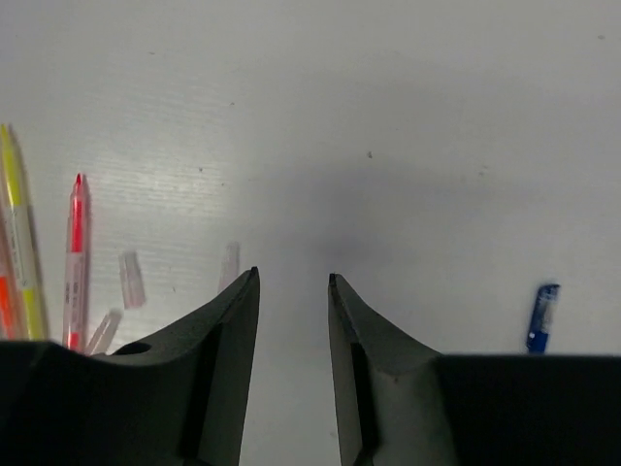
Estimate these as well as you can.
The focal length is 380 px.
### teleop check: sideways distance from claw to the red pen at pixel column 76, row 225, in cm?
13.1 centimeters left

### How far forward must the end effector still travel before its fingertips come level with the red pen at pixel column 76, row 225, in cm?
around 6.1 centimeters

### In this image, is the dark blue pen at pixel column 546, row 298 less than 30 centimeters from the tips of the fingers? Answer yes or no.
yes

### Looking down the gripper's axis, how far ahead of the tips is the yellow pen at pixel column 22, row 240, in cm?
around 5.2 centimeters

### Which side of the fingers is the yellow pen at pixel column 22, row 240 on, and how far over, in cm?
15.9 centimeters left

